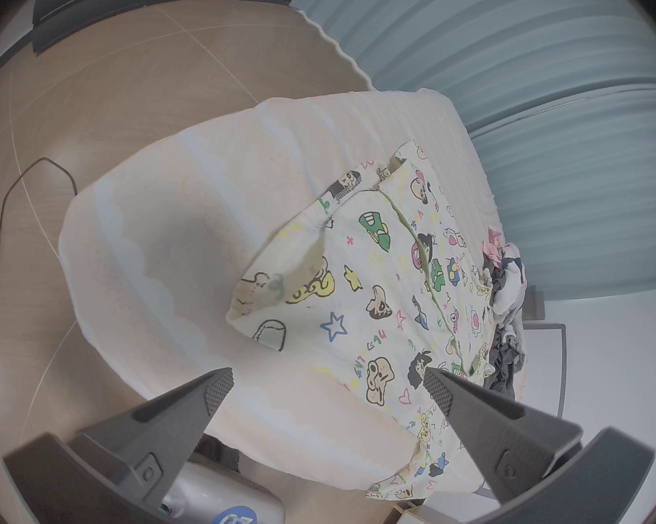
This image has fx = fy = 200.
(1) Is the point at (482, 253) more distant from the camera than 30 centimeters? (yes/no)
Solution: Yes.
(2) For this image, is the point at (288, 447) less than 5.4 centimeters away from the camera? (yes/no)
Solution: No.
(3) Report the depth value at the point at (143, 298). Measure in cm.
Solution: 9.2 centimeters.
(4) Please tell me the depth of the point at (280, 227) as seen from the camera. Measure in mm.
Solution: 151 millimeters.
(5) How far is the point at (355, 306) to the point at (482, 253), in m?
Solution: 0.610 meters.
